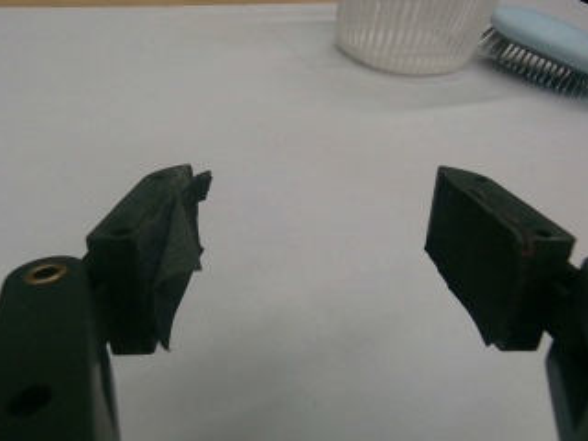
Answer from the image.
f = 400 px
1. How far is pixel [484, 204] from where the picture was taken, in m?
0.086
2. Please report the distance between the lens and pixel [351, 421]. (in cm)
12.9
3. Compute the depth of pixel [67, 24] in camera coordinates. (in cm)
32.3
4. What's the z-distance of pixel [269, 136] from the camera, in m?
0.242
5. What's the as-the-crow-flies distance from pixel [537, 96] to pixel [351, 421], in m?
0.328
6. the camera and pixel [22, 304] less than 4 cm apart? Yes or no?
no
